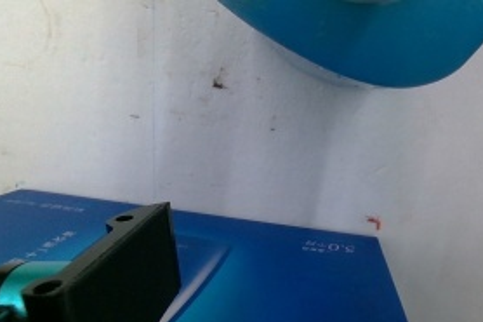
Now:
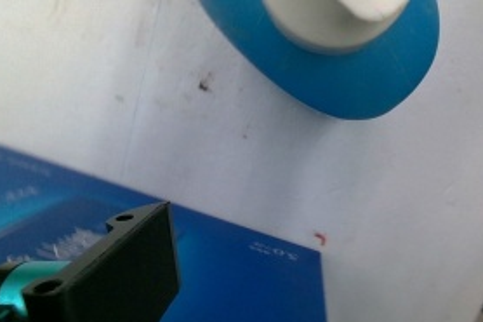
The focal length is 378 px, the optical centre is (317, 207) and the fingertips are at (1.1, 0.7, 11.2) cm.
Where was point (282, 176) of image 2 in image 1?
[320, 164]
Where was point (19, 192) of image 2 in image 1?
[56, 236]
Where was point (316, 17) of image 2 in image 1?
out of view
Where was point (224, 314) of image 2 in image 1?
out of view
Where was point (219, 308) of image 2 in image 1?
out of view
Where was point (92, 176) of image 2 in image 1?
[126, 203]
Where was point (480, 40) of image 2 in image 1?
out of view
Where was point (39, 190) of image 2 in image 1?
[75, 230]
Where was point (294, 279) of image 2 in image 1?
[358, 275]
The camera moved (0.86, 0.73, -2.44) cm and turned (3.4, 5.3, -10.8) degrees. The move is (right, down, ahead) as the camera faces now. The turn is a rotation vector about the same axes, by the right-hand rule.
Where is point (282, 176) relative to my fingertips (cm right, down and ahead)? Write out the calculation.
In image 1: (320, 164)
Lens distortion: small
Corrected for the turn = (320, 164) rotated by (-3.4, -5.3, 10.8) degrees = (291, 184)
Disparity in x = 291 - 282 = 9 px, too small to triangulate
Depth by eye: about 27.5 cm
Right of the camera = (x - centre x) * depth / focal length = (282 - 317) * 27.5 / 378 = -2.5 cm
Down from the camera = (y - centre y) * depth / focal length = (176 - 207) * 27.5 / 378 = -2.3 cm
Offset = (right, down, depth) - fingertips = (-2.5, -2.3, 27.5) - (1.1, 0.7, 11.2) = (-3.6, -3.0, 16.3) cm
Between the fingers? no
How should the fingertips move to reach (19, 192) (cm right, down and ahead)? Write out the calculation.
In image 1: (56, 236)
Lens distortion: small
Corrected for the turn = (56, 236) rotated by (-3.4, -5.3, 10.8) degrees = (-3, 205)
Disparity in x = -3 - 19 = -22 px
Pixels from centre = -3 - 317 = -320 px
Depth = (focal length * move right - pixels from centre * move ahead) / disparity = (378 * 0.86 - (-320) * (-2.44)) / (-22) = (325.08 - 780.8) / (-22) = -455.72 / (-22) = 20.7 cm
Right of the camera: about -16.5 cm
Down from the camera: about -0.9 cm
Offset = (right, down, depth) - fingertips = (-16.5, -0.9, 20.7) - (1.1, 0.7, 11.2) = (-17.6, -1.6, 9.5) cm
Between the fingers? no
